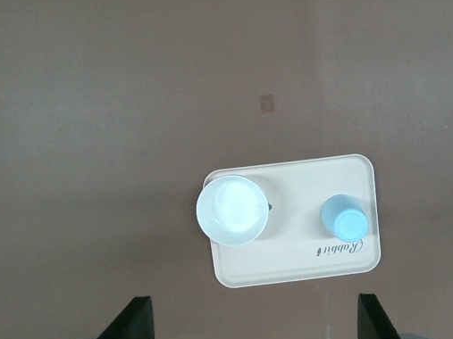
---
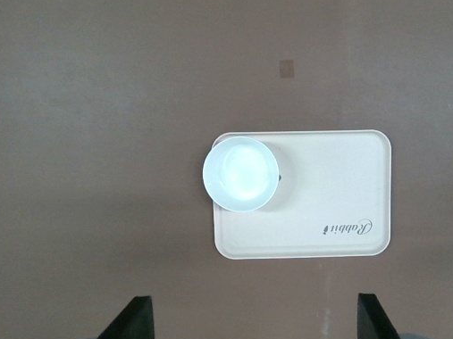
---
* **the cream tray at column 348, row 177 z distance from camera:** 59.9 centimetres
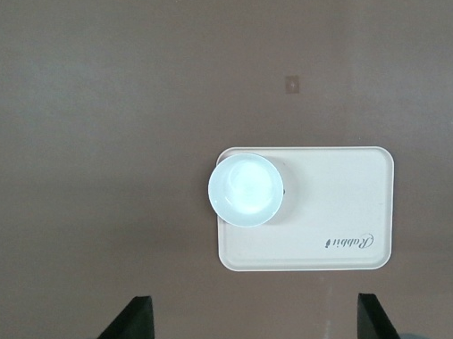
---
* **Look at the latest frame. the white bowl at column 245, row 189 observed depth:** 58.7 centimetres
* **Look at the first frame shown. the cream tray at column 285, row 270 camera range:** 64.0 centimetres
